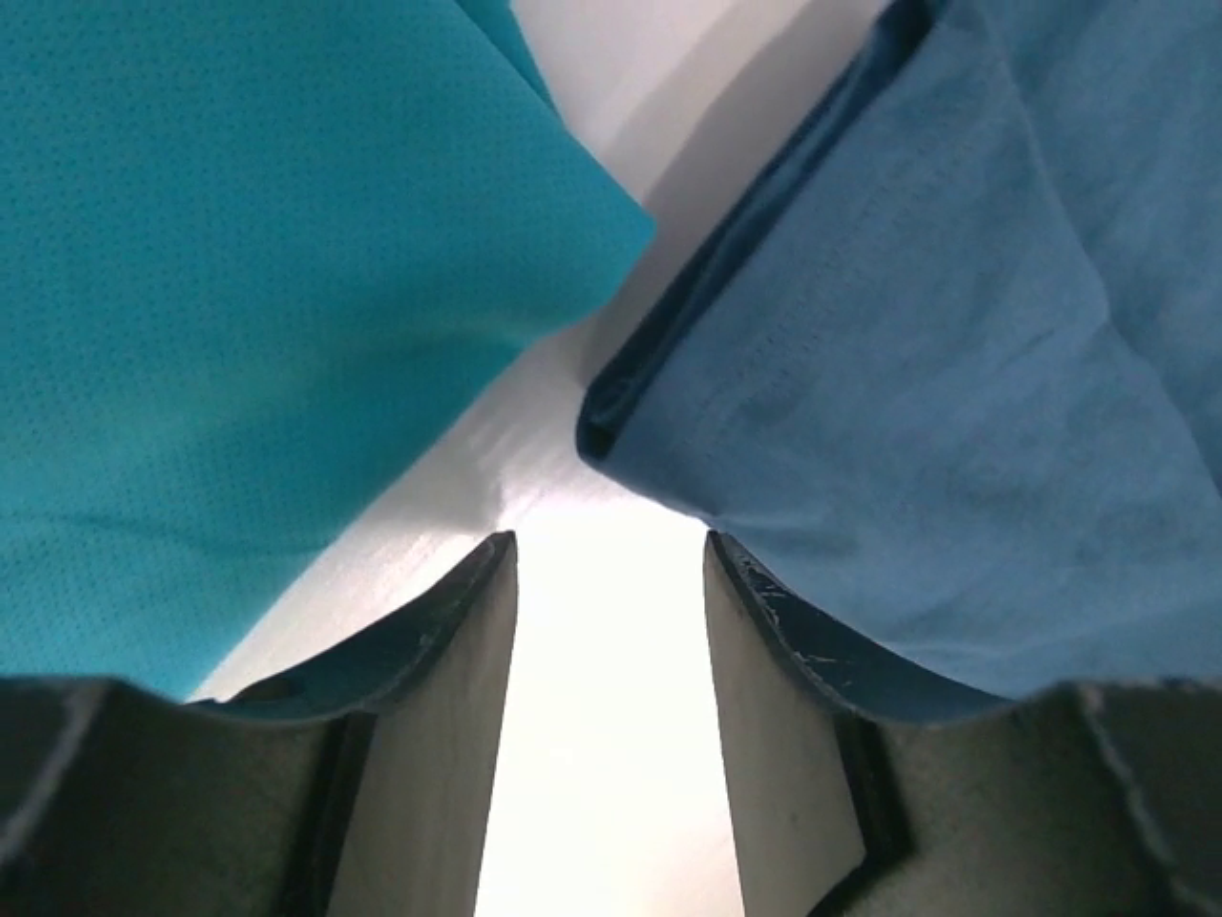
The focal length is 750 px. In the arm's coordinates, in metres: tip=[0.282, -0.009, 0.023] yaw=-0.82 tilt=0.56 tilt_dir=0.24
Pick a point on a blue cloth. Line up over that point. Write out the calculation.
Blue cloth: pixel (930, 381)
Spot straight below the gripper: (590, 522)
Error right in the image ~ 0.061 m
Error up in the image ~ 0.033 m
Image right, in the arm's axes = (cos(yaw), sin(yaw)) = (cos(-0.82), sin(-0.82)) = (0.682, -0.731)
Image up, in the arm's axes = (-sin(yaw), cos(yaw)) = (0.731, 0.682)
Move = error right * image right + error up * image up = 0.061 * (0.682, -0.731) + 0.033 * (0.731, 0.682) = (0.066, -0.022) m
Target = tip + move = (0.282, -0.009) + (0.066, -0.022) = (0.348, -0.031) m
Distance to move = sqrt(0.066**2 + (-0.022)**2) = 0.070 m
Lined up before moving (within 0.02 m)? 0.070 >= 0.02, so no
